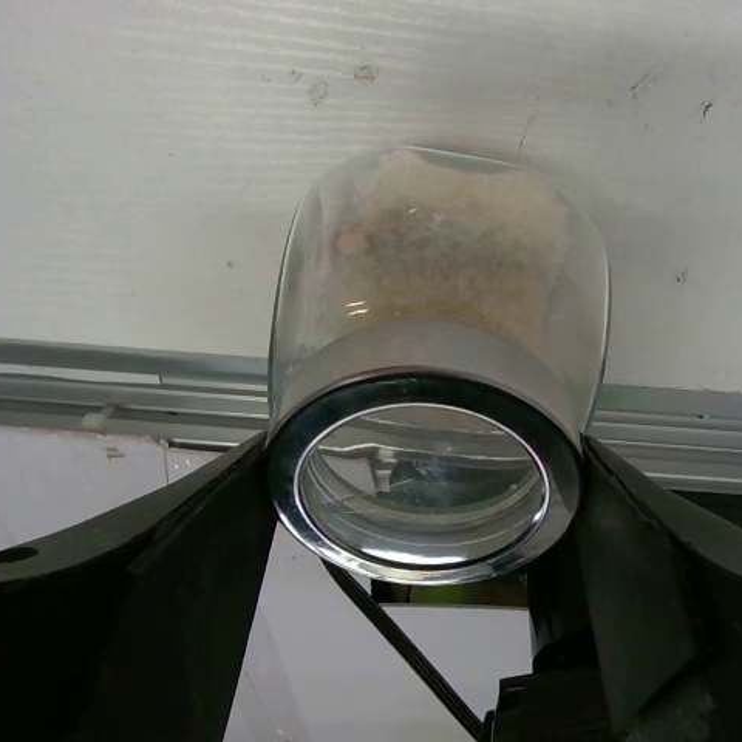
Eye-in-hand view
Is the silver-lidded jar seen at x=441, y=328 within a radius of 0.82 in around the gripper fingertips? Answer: No
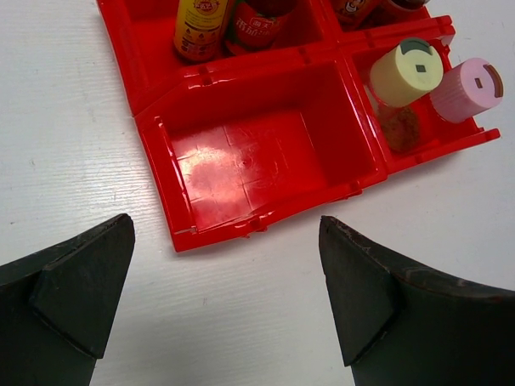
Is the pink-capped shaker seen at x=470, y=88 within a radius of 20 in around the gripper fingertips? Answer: Yes
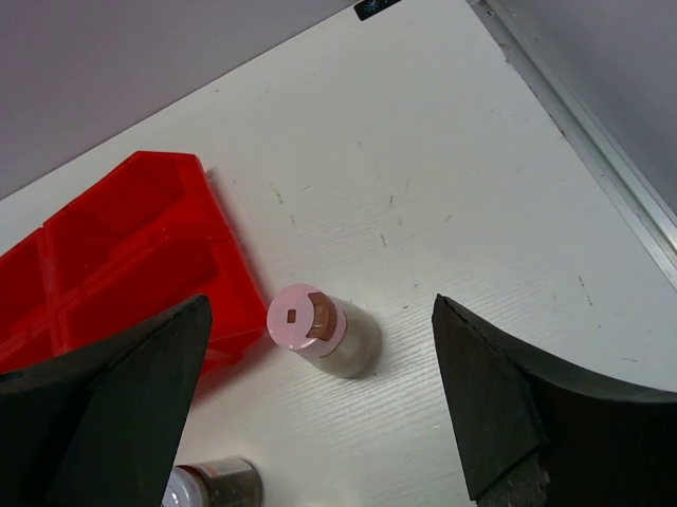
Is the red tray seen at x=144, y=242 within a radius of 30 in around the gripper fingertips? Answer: Yes
